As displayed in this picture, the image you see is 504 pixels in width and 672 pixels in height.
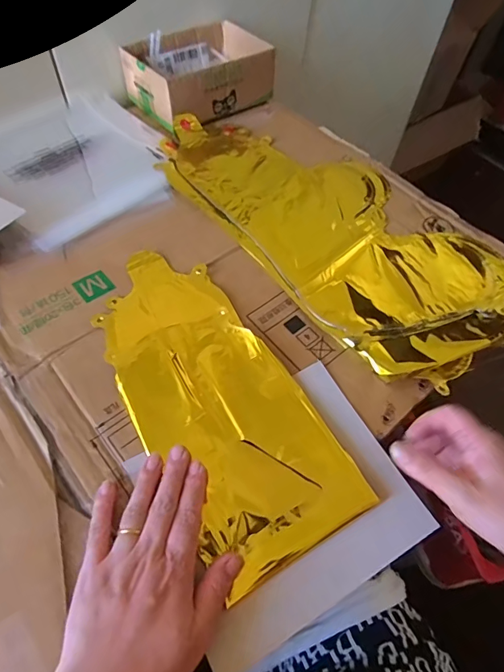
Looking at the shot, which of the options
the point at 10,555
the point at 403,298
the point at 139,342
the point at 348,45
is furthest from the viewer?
the point at 348,45

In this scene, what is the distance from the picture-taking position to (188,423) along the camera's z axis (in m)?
0.36

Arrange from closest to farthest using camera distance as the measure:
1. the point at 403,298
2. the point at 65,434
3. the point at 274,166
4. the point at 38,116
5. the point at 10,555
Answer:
the point at 10,555, the point at 65,434, the point at 403,298, the point at 274,166, the point at 38,116

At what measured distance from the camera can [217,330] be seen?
40.4cm

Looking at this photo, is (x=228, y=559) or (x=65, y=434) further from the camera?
(x=65, y=434)

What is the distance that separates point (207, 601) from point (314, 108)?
1621 millimetres

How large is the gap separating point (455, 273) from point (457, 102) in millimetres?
1700

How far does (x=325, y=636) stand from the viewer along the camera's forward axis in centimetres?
44.4

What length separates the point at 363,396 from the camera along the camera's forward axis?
384mm

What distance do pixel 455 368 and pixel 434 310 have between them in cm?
6.8

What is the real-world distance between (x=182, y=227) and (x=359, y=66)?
1.24 m

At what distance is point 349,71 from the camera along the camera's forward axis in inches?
54.87

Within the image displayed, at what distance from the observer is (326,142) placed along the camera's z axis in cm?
59.0

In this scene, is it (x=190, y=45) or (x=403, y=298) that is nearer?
(x=403, y=298)

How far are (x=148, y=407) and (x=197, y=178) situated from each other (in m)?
0.31

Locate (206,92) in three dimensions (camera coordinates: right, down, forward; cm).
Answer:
(-6.3, -33.7, 58.4)

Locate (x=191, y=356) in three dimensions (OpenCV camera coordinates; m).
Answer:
(-0.056, 0.019, 0.390)

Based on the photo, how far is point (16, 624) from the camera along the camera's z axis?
0.28m

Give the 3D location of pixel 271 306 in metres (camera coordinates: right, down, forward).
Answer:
(0.020, -0.030, 0.431)

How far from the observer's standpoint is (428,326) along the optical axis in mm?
433

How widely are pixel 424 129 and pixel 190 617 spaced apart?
79.80 inches

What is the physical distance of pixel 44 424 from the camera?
354 millimetres
